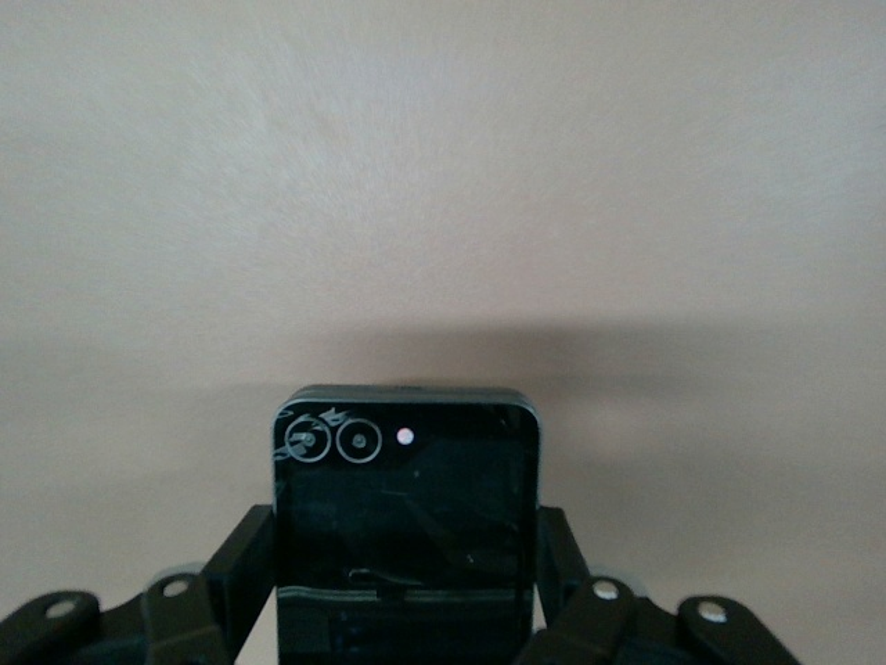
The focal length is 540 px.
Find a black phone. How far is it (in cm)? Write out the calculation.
Position in the image: (407, 485)
Endpoints: (276, 525), (535, 525)
Size in pixels = 535 - 276 = 259 px
True size ≈ 7.0 cm
Distance = focal length · true size / size in pixels = 540 · 7.0 / 259 = 14.6 cm
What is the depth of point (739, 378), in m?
0.20
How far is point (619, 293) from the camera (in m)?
0.20
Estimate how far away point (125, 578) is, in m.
0.21
